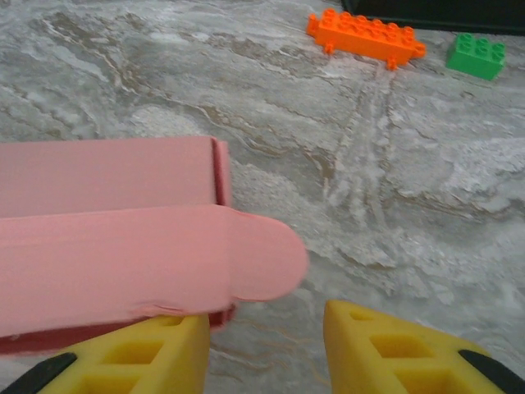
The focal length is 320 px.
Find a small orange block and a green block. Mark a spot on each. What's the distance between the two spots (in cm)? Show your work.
Small orange block: at (390, 43), depth ~ 30.8 cm
Green block: at (478, 57), depth ~ 31.0 cm
Difference in the image plane ~ 8.8 cm
Depth difference = 31.0 - 30.8 = 0.2 cm
Total distance = sqrt(difference in the image plane**2 + depth difference**2) = sqrt(8.8**2 + 0.2**2) = 8.8 cm
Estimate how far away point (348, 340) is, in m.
0.070
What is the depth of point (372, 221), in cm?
22.8
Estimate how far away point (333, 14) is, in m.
0.317
